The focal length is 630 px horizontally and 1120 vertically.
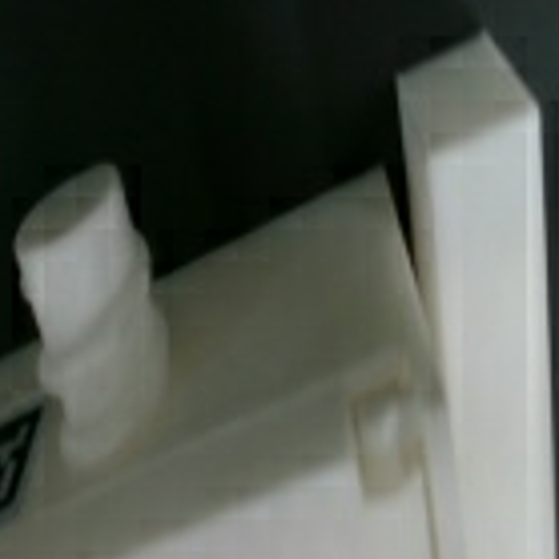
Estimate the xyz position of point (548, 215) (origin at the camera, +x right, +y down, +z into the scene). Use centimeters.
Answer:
(6.6, -0.9, 15.6)

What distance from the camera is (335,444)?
0.104 metres

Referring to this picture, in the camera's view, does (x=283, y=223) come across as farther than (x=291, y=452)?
Yes

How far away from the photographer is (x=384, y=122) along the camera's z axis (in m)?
0.149

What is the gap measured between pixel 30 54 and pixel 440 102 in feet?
0.293

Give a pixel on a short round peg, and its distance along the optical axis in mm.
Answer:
(86, 279), 114 mm

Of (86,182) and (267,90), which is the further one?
(267,90)

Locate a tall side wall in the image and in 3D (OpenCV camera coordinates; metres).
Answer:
(484,359), at (0.042, 0.009, 0.130)

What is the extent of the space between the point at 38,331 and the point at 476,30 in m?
0.112

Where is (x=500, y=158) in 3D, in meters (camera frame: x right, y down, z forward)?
(0.042, -0.013, 0.120)

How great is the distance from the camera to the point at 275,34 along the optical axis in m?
0.143

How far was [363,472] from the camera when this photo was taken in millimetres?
103

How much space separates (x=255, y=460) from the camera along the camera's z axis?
0.107 m

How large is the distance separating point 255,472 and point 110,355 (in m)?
0.031

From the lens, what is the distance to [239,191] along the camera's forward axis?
0.152 metres

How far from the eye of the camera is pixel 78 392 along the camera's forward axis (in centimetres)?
11.7

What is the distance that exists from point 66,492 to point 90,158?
0.049 metres

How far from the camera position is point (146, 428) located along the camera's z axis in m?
0.121

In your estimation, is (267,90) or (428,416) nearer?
(428,416)
